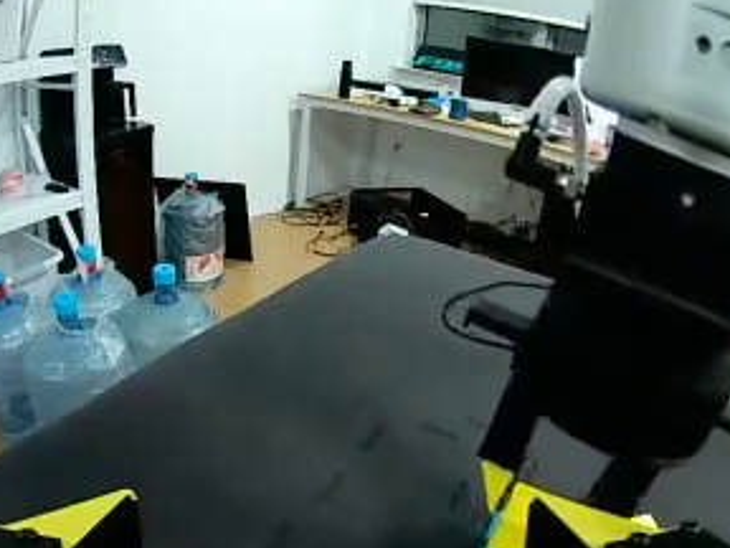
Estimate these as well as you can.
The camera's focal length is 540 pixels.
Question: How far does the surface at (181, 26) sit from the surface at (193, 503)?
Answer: 2.162 metres

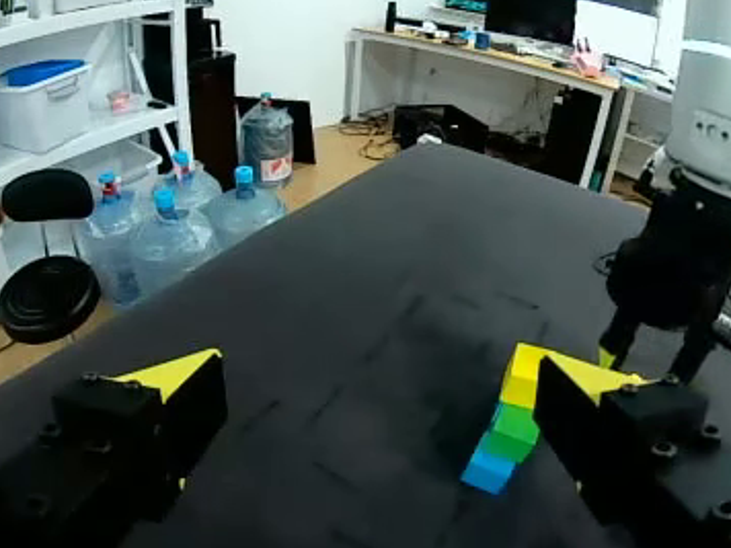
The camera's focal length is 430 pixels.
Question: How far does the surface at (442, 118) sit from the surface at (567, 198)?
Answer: 2.223 metres

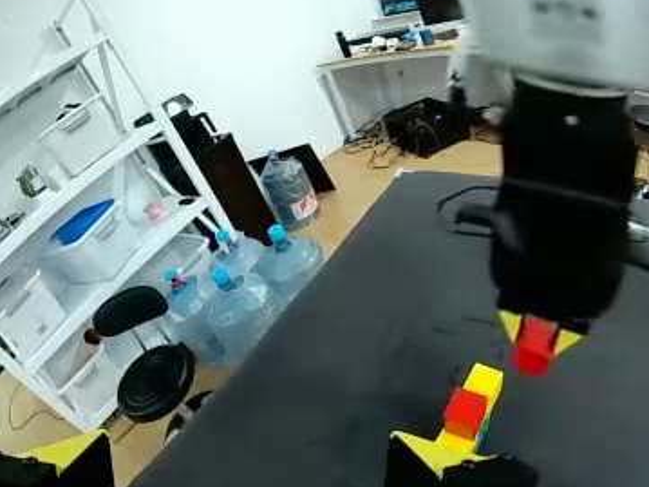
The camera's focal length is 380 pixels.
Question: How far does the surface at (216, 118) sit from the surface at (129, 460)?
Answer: 1.913 metres

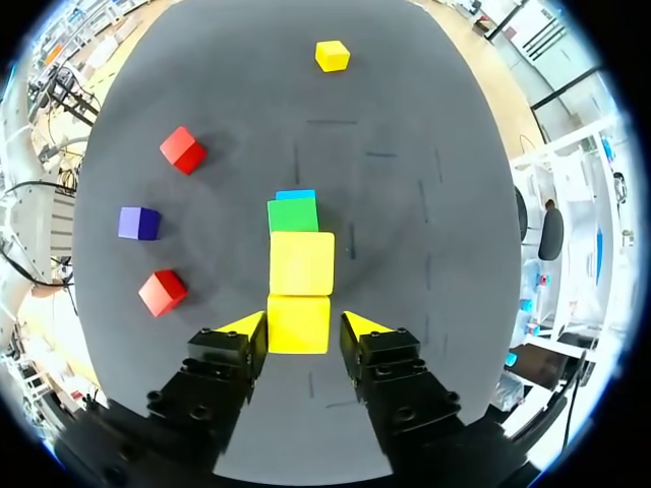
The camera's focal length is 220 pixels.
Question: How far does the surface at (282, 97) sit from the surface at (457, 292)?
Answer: 0.295 metres

